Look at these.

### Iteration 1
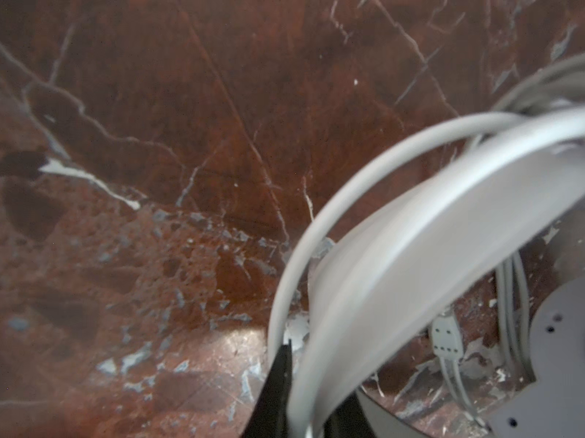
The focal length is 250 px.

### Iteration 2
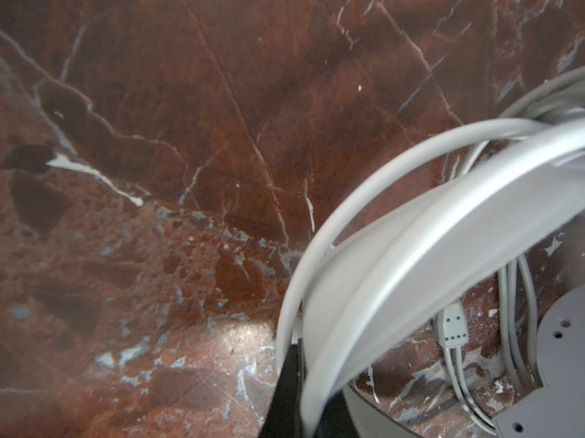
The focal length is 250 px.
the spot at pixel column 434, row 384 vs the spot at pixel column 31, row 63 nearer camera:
The spot at pixel column 31, row 63.
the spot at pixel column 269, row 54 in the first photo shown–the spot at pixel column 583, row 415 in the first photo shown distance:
19cm.
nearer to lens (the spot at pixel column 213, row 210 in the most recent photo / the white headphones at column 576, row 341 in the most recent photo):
The spot at pixel column 213, row 210 in the most recent photo.
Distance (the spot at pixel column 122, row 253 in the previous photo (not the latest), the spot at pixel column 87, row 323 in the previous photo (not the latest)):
3cm.
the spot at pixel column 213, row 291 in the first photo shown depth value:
10cm.
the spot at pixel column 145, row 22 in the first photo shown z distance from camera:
7cm.
